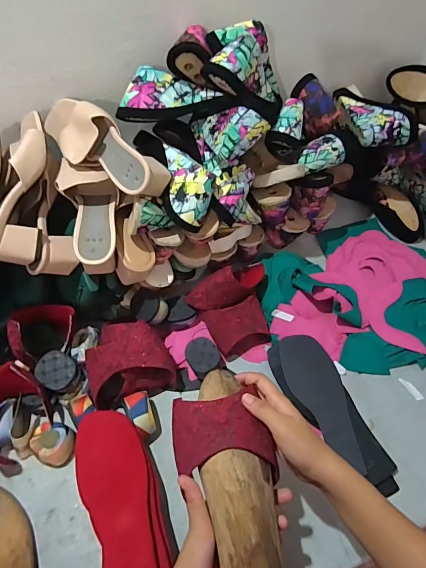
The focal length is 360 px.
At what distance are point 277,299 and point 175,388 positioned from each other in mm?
233

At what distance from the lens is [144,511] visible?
0.473 meters

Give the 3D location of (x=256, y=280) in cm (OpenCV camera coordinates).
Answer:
(7.8, -1.0, 65.9)

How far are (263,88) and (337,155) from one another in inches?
6.89

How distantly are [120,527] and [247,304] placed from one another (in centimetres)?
33.7

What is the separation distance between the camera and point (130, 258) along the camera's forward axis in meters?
0.555

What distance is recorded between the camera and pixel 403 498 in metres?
0.526

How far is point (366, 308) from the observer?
2.145ft

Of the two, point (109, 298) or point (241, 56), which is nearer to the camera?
point (241, 56)

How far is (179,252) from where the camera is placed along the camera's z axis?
0.623 metres

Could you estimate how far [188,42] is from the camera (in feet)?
1.597

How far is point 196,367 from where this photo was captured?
0.593 metres

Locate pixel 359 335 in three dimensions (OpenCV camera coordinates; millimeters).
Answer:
(253, 84, 634)

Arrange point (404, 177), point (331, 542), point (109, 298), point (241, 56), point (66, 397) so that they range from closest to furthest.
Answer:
point (241, 56), point (331, 542), point (66, 397), point (109, 298), point (404, 177)

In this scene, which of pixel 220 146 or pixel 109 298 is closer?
pixel 220 146

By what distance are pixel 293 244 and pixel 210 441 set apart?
47.2cm

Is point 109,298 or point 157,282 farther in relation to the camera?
point 109,298

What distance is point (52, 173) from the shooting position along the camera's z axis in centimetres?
55.4

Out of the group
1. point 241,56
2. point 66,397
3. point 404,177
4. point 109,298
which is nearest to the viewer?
point 241,56

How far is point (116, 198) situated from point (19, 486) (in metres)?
0.432

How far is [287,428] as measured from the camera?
390mm

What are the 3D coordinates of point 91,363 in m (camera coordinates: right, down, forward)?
(-0.186, 0.117, 0.582)

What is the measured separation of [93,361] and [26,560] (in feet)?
0.772
